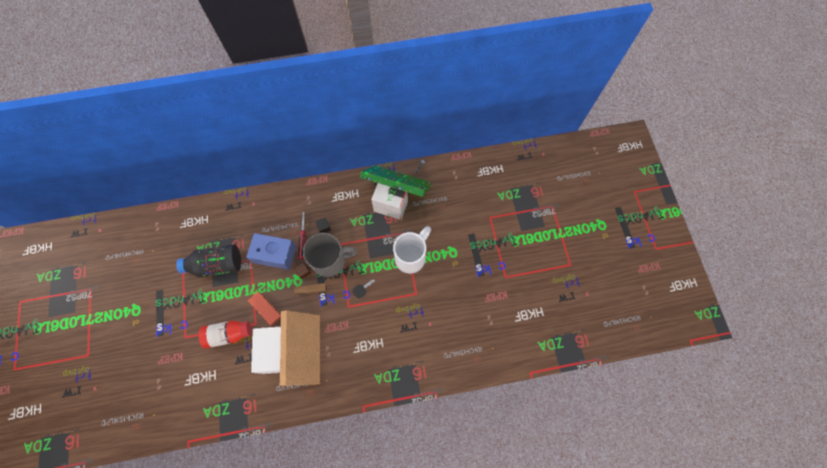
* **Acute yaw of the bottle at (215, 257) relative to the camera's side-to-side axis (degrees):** 9
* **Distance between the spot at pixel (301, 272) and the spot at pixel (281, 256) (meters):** 0.053
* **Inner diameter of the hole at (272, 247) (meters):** 0.027
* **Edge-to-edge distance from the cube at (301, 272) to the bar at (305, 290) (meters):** 0.018
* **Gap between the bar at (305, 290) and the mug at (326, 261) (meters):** 0.017
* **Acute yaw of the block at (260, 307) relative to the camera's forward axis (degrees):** 45
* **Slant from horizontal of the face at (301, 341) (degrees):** 59
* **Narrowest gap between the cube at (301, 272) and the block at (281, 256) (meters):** 0.014
